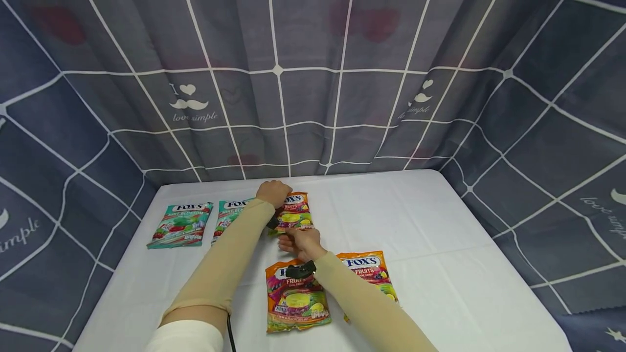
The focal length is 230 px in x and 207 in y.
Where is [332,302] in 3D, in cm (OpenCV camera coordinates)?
(3.8, 31.2, 50.2)

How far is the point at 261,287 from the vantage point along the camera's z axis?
1.761 ft

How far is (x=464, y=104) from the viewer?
0.649m

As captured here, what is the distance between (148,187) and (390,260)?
0.748 meters

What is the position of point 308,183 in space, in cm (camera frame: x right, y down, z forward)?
(-2.7, 3.1, 81.5)

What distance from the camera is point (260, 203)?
19.99 inches

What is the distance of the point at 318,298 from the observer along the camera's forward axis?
0.500 metres

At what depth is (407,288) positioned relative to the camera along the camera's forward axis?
0.539 metres

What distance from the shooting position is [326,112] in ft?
2.001

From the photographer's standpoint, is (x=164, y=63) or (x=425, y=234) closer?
(x=164, y=63)

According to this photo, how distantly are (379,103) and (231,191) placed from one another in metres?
0.544

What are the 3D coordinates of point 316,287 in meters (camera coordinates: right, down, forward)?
(0.003, 0.284, 0.517)

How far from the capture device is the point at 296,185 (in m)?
0.813

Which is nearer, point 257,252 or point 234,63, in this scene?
point 234,63

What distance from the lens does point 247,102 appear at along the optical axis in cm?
56.5

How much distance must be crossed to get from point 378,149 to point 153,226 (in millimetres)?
716

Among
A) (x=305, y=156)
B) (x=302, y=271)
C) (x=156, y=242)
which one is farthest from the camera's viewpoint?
(x=305, y=156)

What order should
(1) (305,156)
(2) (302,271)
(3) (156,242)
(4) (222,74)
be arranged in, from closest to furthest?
(2) (302,271), (4) (222,74), (3) (156,242), (1) (305,156)

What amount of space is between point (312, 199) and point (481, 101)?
0.595m

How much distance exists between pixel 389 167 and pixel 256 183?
0.483 m

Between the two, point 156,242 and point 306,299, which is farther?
point 156,242

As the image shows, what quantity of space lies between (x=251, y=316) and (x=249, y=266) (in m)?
0.118

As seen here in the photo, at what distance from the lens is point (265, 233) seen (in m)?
0.628
